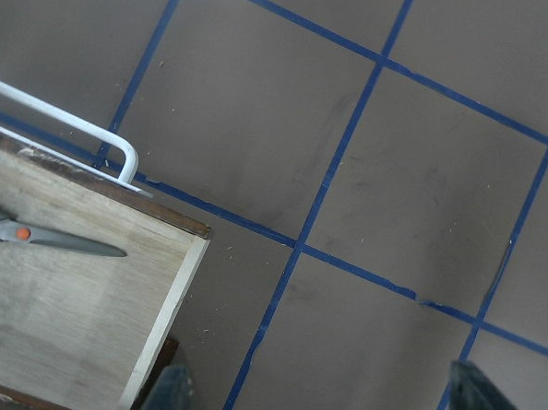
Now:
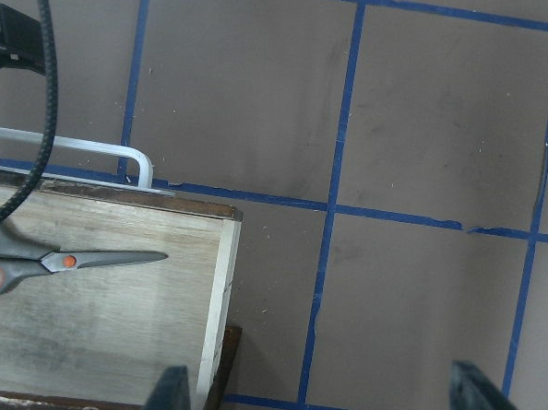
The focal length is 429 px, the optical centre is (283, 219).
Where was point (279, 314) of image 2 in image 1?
[219, 337]
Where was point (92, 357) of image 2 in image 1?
[18, 337]
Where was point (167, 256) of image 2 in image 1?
[126, 255]
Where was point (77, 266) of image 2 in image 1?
[30, 241]
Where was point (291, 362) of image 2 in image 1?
[219, 388]
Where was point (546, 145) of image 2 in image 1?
[510, 242]
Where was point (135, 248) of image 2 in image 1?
[96, 238]
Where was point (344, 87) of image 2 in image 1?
[342, 135]
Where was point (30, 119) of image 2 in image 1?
[23, 75]
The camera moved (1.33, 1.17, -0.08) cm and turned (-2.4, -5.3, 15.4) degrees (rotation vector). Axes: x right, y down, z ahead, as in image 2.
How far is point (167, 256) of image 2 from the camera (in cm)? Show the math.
Same point in image 1: (126, 255)
Lens distortion: small
Corrected for the turn = (126, 255) rotated by (2.4, 5.3, -15.4) degrees = (182, 270)
Disparity in x = 182 − 167 = 15 px
Pixels from centre = 182 − 283 = -101 px
Depth = (focal length × move right − pixels from centre × move ahead) / disparity = (429 × 1.33 − (-101) × (-0.08)) / 15 = (570.57 − 8.08) / 15 = 562.49 / 15 = 37.5 cm
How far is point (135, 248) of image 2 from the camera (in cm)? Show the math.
Same point in image 1: (96, 238)
Lens distortion: small
Corrected for the turn = (96, 238) rotated by (2.4, 5.3, -15.4) degrees = (150, 262)
Disparity in x = 150 − 135 = 15 px
Pixels from centre = 150 − 283 = -133 px
Depth = (focal length × move right − pixels from centre × move ahead) / disparity = (429 × 1.33 − (-133) × (-0.08)) / 15 = (570.57 − 10.64) / 15 = 559.93 / 15 = 37.3 cm
